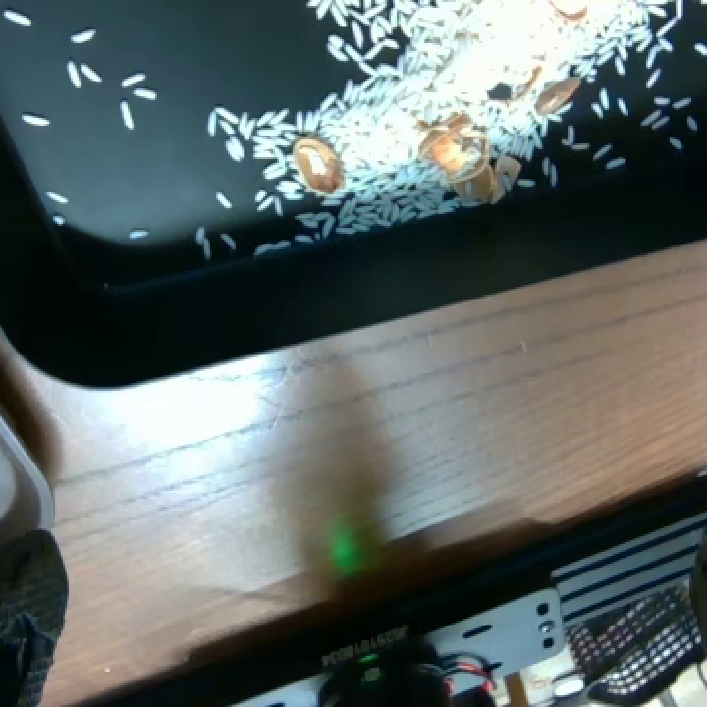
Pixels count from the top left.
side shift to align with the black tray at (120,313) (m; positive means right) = -0.08
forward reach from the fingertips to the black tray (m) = 0.11
